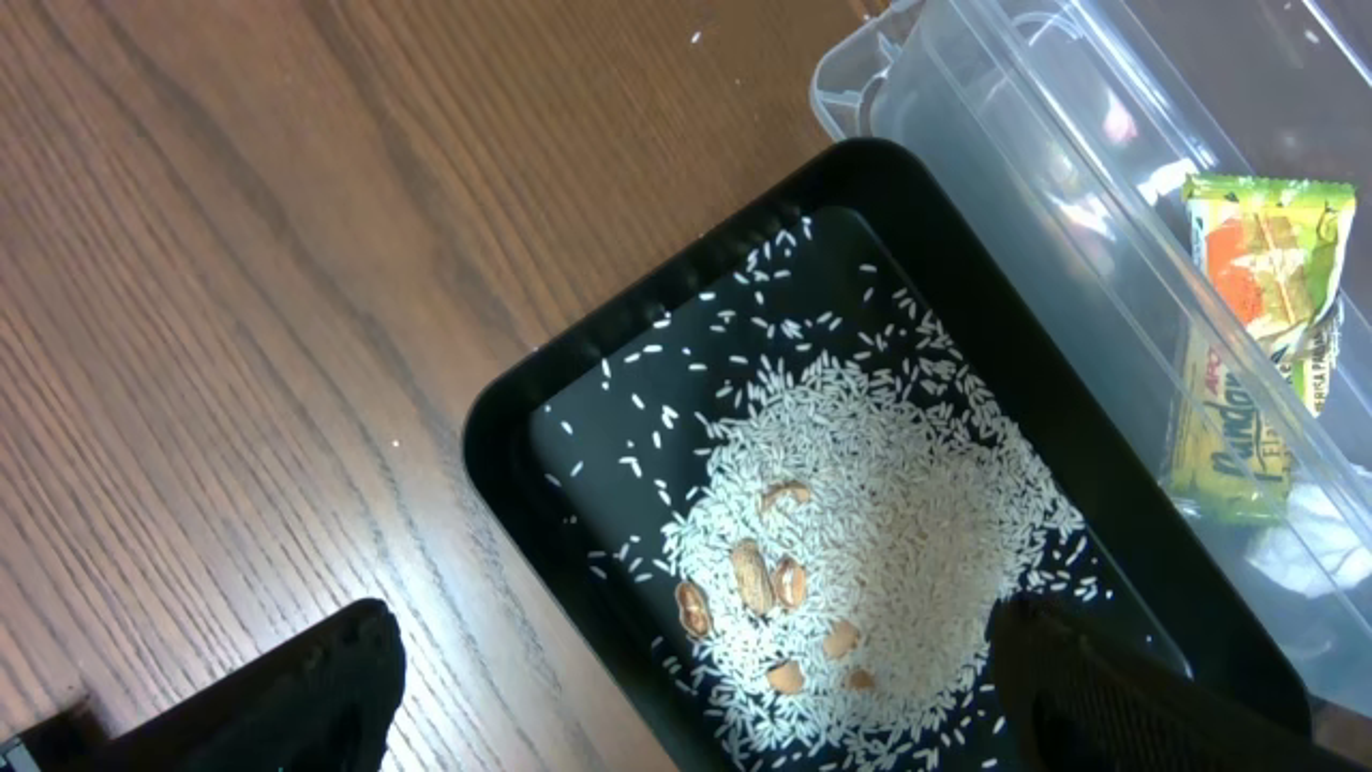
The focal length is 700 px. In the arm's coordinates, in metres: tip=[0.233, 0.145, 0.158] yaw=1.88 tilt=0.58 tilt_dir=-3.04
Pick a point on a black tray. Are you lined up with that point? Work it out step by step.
Black tray: pixel (865, 196)
Spot straight below the gripper: (630, 527)
Error right in the picture ≈ 0.088 m
Error up in the picture ≈ 0.126 m
Picture right, in the arm's axes = (cos(yaw), sin(yaw)) = (cos(1.88), sin(1.88)) = (-0.304, 0.953)
Picture up, in the arm's axes = (-sin(yaw), cos(yaw)) = (-0.953, -0.304)
Move = error right · picture right + error up · picture up = 0.088 · (-0.304, 0.953) + 0.126 · (-0.953, -0.304) = (-0.147, 0.046) m
Goal = tip + move = (0.233, 0.145) + (-0.147, 0.046) = (0.086, 0.191) m
Distance to move = √((-0.147)² + 0.046²) = 0.154 m
Lined up (within 0.02 m)? 0.154 ≥ 0.02, so no
